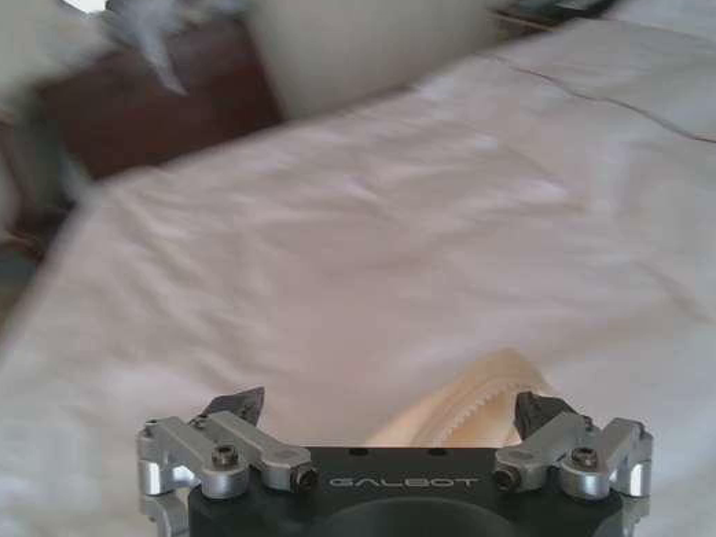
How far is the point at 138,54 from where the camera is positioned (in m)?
2.75

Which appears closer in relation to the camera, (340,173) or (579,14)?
(340,173)

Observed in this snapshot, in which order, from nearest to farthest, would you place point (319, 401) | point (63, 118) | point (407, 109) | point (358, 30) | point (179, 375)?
1. point (319, 401)
2. point (179, 375)
3. point (407, 109)
4. point (63, 118)
5. point (358, 30)

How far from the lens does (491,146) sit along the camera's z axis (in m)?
1.07

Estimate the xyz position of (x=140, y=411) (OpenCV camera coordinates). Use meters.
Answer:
(-0.284, 0.188, 0.700)

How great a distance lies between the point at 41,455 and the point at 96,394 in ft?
0.33

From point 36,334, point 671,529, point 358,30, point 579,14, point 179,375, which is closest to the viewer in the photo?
point 671,529

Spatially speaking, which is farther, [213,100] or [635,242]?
[213,100]

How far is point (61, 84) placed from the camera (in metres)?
2.75

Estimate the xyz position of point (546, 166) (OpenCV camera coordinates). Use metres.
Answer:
(0.316, -0.171, 0.903)

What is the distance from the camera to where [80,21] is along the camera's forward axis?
9.254 feet

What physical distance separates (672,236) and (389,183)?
57.6 centimetres

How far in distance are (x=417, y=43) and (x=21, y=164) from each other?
7.822 feet

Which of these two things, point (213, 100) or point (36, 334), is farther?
point (213, 100)

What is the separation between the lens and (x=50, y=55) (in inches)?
111.03

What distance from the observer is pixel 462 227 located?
84.1 centimetres

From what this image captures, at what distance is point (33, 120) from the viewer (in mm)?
2918

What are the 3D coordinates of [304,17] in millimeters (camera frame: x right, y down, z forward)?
(-320, -1510, 3239)

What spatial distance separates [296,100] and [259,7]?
57.7 cm

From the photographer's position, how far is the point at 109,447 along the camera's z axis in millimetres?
666

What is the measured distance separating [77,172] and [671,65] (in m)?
3.40

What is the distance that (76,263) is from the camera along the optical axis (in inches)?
47.71

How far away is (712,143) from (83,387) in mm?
949
